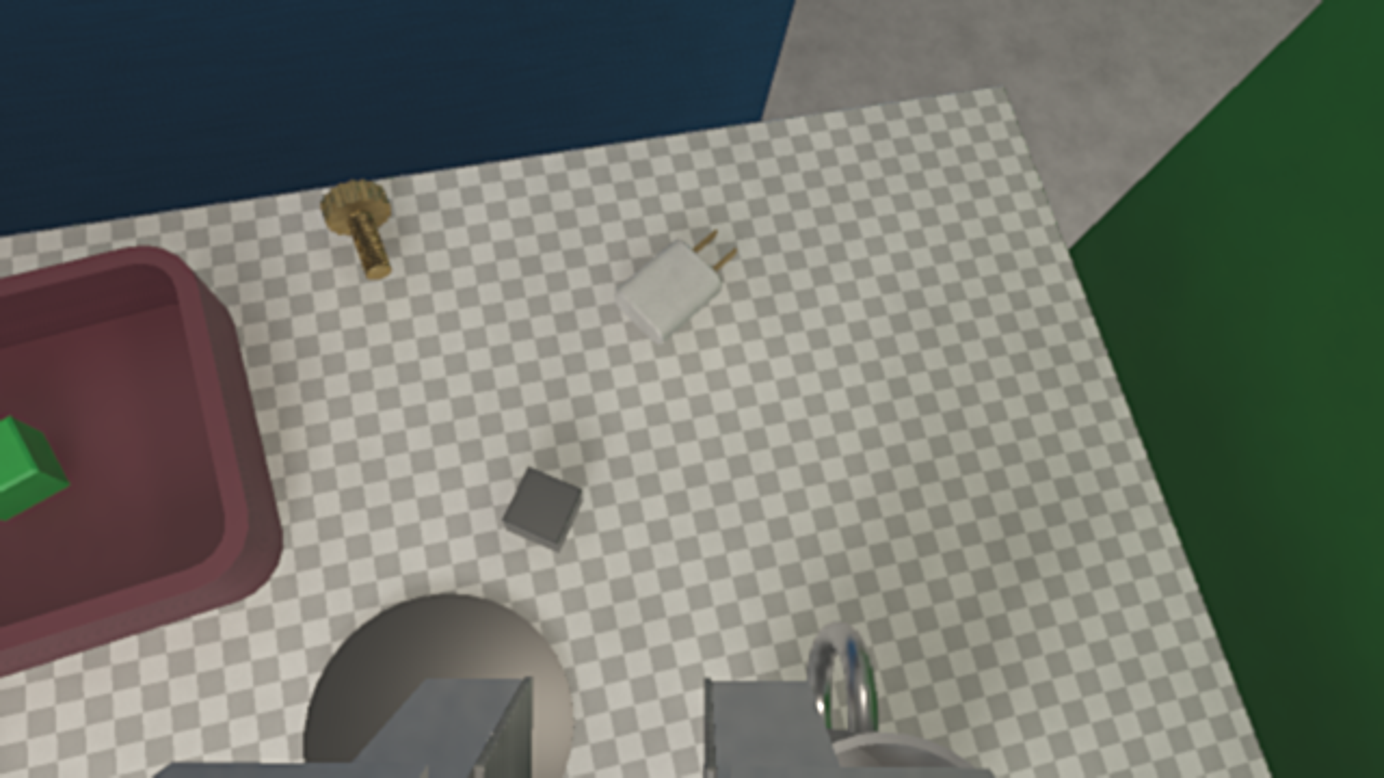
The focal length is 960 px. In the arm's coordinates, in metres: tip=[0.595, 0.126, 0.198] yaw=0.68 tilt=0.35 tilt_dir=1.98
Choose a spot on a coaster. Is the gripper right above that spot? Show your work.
Coaster: pixel (435, 649)
Spot straight below the gripper: (601, 724)
Gap right in the picture ≈ -0.067 m
Gap up in the picture ≈ 0.028 m
Picture right, in the arm's axes = (cos(yaw), sin(yaw)) = (cos(0.68), sin(0.68)) = (0.778, 0.629)
Picture up, in the arm's axes = (-sin(yaw), cos(yaw)) = (-0.629, 0.778)
Move = gap right · picture right + gap up · picture up = -0.067 · (0.778, 0.629) + 0.028 · (-0.629, 0.778) = (-0.070, -0.020) m
Target = tip + move = (0.595, 0.126) + (-0.070, -0.020) = (0.525, 0.106) m
Distance to move = √((-0.070)² + (-0.020)²) = 0.073 m
Lined up (within 0.02 m)? 0.073 ≥ 0.02, so no
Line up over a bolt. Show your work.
Bolt: pixel (360, 221)
Spot straight below the gripper: (601, 724)
Gap right in the picture ≈ -0.114 m
Gap up in the picture ≈ 0.206 m
Picture right, in the arm's axes = (cos(yaw), sin(yaw)) = (cos(0.68), sin(0.68)) = (0.778, 0.629)
Picture up, in the arm's axes = (-sin(yaw), cos(yaw)) = (-0.629, 0.778)
Move = gap right · picture right + gap up · picture up = -0.114 · (0.778, 0.629) + 0.206 · (-0.629, 0.778) = (-0.218, 0.089) m
Target = tip + move = (0.595, 0.126) + (-0.218, 0.089) = (0.377, 0.215) m
Distance to move = √((-0.218)² + 0.089²) = 0.235 m
Lined up already (within 0.02 m)? 0.235 ≥ 0.02, so no
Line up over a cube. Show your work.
Cube: pixel (543, 508)
Spot straight below the gripper: (601, 724)
Gap right in the picture ≈ -0.027 m
Gap up in the picture ≈ 0.081 m
Picture right, in the arm's axes = (cos(yaw), sin(yaw)) = (cos(0.68), sin(0.68)) = (0.778, 0.629)
Picture up, in the arm's axes = (-sin(yaw), cos(yaw)) = (-0.629, 0.778)
Move = gap right · picture right + gap up · picture up = -0.027 · (0.778, 0.629) + 0.081 · (-0.629, 0.778) = (-0.072, 0.046) m
Target = tip + move = (0.595, 0.126) + (-0.072, 0.046) = (0.523, 0.172) m
Distance to move = √((-0.072)² + 0.046²) = 0.085 m
Lined up already (within 0.02 m)? 0.085 ≥ 0.02, so no
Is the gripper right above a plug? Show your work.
Plug: pixel (671, 288)
Spot straight below the gripper: (601, 724)
Gap right in the picture ≈ 0.023 m
Gap up in the picture ≈ 0.183 m
Picture right, in the arm's axes = (cos(yaw), sin(yaw)) = (cos(0.68), sin(0.68)) = (0.778, 0.629)
Picture up, in the arm's axes = (-sin(yaw), cos(yaw)) = (-0.629, 0.778)
Move = gap right · picture right + gap up · picture up = 0.023 · (0.778, 0.629) + 0.183 · (-0.629, 0.778) = (-0.097, 0.157) m
Target = tip + move = (0.595, 0.126) + (-0.097, 0.157) = (0.498, 0.283) m
Distance to move = √((-0.097)² + 0.157²) = 0.185 m
Lined up (within 0.02 m)? 0.185 ≥ 0.02, so no
